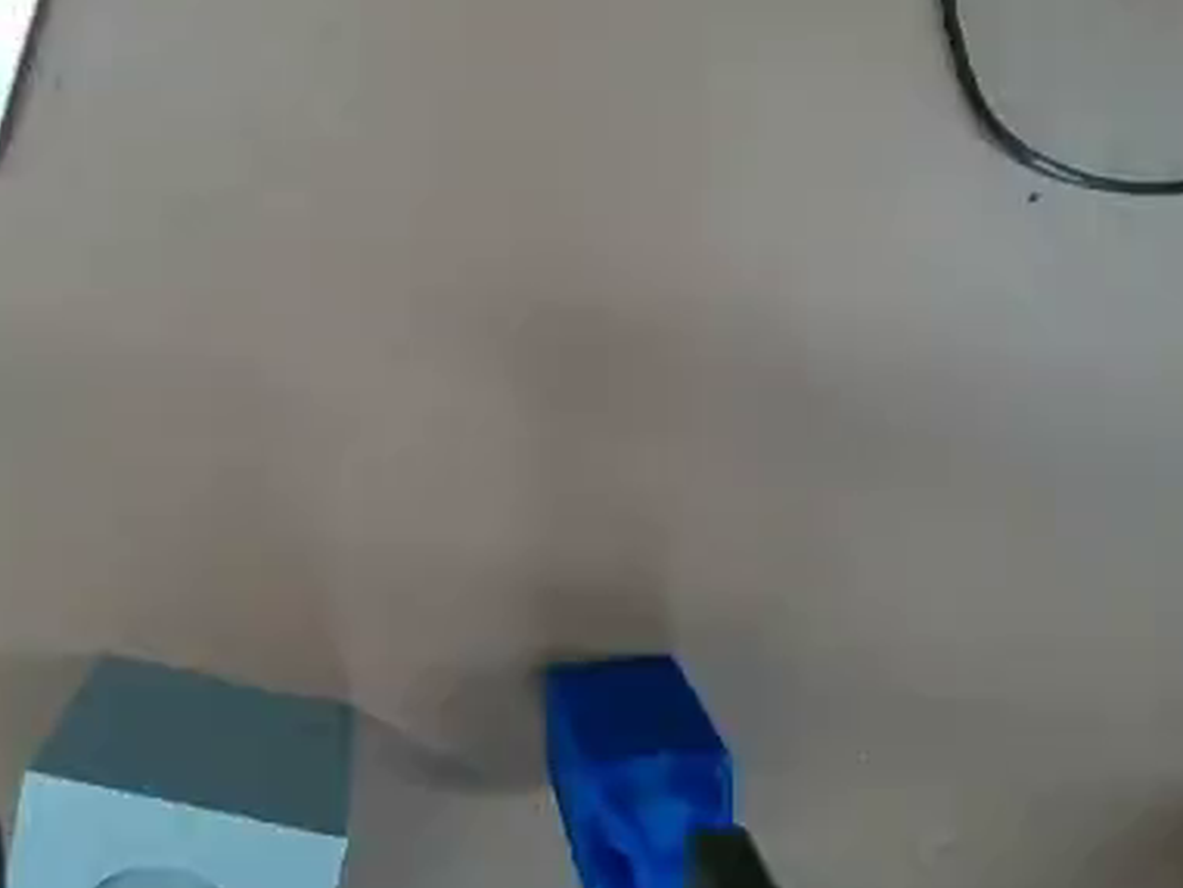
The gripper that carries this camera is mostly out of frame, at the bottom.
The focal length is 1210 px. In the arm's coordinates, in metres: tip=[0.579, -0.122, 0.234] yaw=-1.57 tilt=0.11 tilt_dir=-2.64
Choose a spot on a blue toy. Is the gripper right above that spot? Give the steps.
Blue toy: at (641, 765)
Spot straight below the gripper: (361, 450)
Gap right in the image ≈ 0.079 m
Gap up in the image ≈ -0.080 m
Image right, in the arm's axes = (cos(yaw), sin(yaw)) = (cos(-1.57), sin(-1.57)) = (0.001, -1.000)
Image up, in the arm's axes = (-sin(yaw), cos(yaw)) = (1.000, 0.001)
Move = gap right * image right + gap up * image up = 0.079 * (0.001, -1.000) + (-0.080) * (1.000, 0.001) = (-0.080, -0.079) m
Target = tip + move = (0.579, -0.122) + (-0.080, -0.079) = (0.499, -0.201) m
Length of the move = sqrt((-0.080)^2 + (-0.079)^2) = 0.112 m
Lined up (within 0.02 m)? 0.112 >= 0.02, so no
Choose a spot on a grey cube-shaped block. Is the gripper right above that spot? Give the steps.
Grey cube-shaped block: at (178, 842)
Spot straight below the gripper: (361, 450)
Gap right in the image ≈ -0.052 m
Gap up in the image ≈ -0.092 m
Image right, in the arm's axes = (cos(yaw), sin(yaw)) = (cos(-1.57), sin(-1.57)) = (0.001, -1.000)
Image up, in the arm's axes = (-sin(yaw), cos(yaw)) = (1.000, 0.001)
Move = gap right * image right + gap up * image up = -0.052 * (0.001, -1.000) + (-0.092) * (1.000, 0.001) = (-0.092, 0.052) m
Target = tip + move = (0.579, -0.122) + (-0.092, 0.052) = (0.487, -0.070) m
Length of the move = sqrt((-0.092)^2 + 0.052^2) = 0.106 m
Lined up (within 0.02 m)? 0.106 >= 0.02, so no
